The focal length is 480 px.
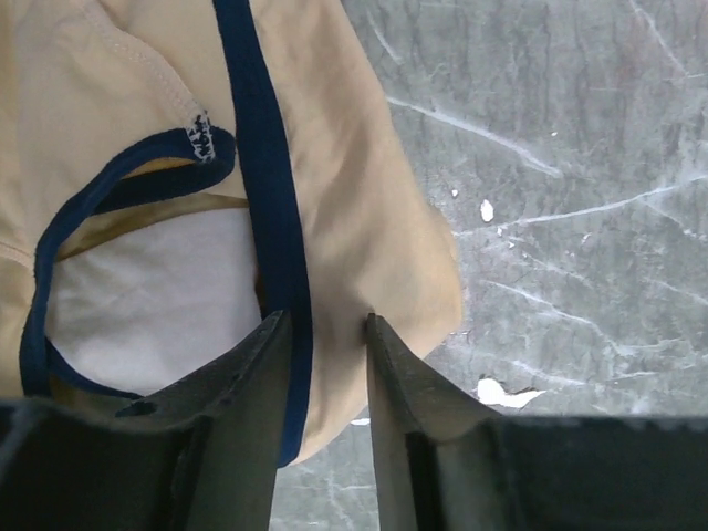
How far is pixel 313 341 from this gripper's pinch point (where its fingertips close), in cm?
0.7

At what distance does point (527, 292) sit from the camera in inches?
7.80

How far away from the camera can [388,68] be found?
0.162 metres

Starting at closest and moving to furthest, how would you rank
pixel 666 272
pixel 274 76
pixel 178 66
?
1. pixel 178 66
2. pixel 274 76
3. pixel 666 272

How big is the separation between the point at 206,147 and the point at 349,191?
0.143ft

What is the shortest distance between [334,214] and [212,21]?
59mm

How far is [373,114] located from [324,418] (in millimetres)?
97

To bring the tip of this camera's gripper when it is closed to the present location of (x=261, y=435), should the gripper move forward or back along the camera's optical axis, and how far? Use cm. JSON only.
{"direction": "back", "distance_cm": 5.7}

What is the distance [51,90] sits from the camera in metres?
0.114

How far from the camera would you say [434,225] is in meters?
0.150

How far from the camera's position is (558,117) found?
180mm

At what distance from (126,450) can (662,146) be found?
218 millimetres

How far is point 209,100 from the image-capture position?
0.388ft

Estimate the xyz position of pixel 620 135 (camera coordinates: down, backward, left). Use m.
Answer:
(-0.051, -0.187, -0.104)

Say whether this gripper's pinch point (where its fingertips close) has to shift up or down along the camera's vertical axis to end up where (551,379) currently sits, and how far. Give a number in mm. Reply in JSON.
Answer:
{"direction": "down", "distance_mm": 33}

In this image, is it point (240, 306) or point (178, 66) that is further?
point (240, 306)

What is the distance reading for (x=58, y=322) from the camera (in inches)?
5.80

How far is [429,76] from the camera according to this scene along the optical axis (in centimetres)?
16.6

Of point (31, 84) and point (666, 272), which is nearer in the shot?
point (31, 84)

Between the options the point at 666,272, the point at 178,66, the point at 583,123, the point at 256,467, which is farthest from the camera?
the point at 666,272

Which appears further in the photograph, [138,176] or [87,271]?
[87,271]

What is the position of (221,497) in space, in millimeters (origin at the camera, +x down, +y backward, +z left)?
(32, -65, 18)

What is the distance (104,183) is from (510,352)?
16.6 centimetres

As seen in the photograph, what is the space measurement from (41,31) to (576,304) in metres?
0.207

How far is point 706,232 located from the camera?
208 millimetres

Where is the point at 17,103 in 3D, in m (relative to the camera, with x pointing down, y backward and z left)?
(-0.044, -0.127, 0.091)

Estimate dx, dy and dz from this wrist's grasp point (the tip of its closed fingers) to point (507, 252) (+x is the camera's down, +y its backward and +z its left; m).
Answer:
(-0.023, -0.042, -0.069)
